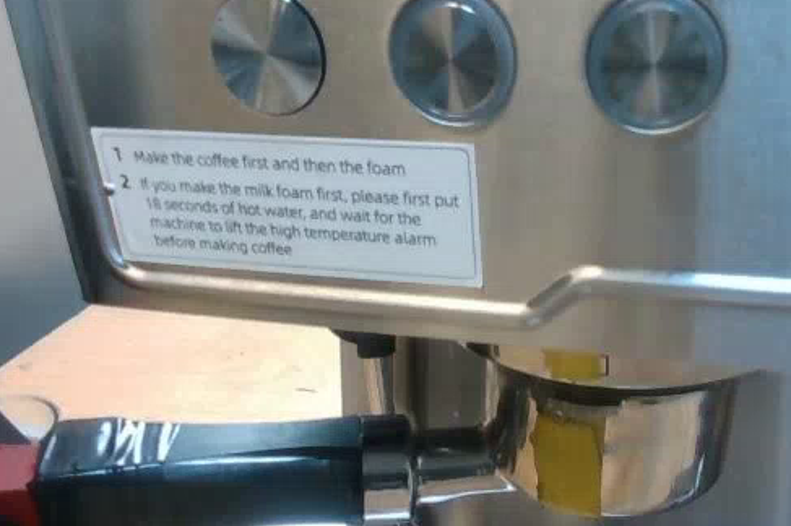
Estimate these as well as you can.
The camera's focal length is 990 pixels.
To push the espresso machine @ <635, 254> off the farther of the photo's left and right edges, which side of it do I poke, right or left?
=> Right
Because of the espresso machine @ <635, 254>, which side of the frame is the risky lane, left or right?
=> Right
